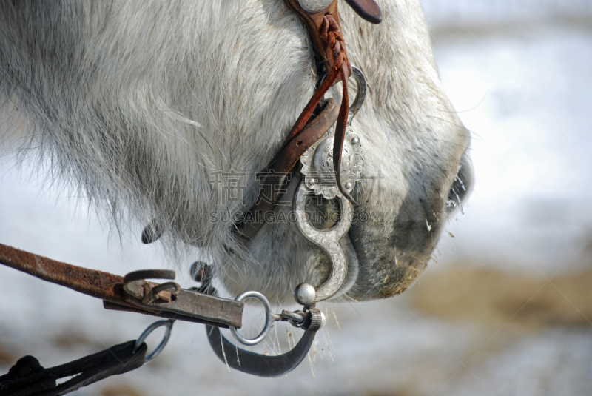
The metal ring at pixel x=266, y=319 — how wide is it in reality? I need it in inches.
1.5in
Report the depth value at the decorative silver concho at pixel x=324, y=164. I need it in inches.
18.2in
Compute the depth of the metal ring at pixel x=266, y=319 in camera coordinates. I need it in inches.
18.4in
